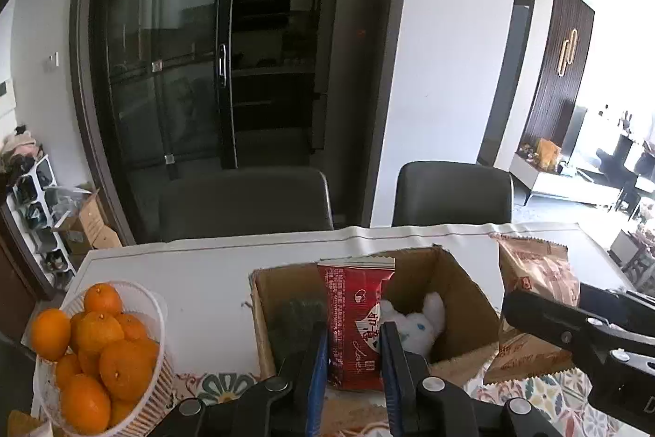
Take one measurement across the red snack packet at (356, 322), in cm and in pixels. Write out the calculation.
Physical size ~ 5.5 cm
Endpoints: (356, 257), (356, 389)
Size in pixels = 389 - 257 = 132 px
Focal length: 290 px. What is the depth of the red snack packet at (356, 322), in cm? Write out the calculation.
Distance from the camera = focal length * physical size / size in pixels = 290 * 5.5 / 132 = 12.1 cm
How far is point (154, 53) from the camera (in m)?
0.82
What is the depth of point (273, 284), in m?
0.30
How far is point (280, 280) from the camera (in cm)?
30.0
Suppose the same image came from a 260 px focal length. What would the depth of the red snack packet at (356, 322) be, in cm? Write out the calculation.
Distance from the camera = focal length * physical size / size in pixels = 260 * 5.5 / 132 = 10.8 cm
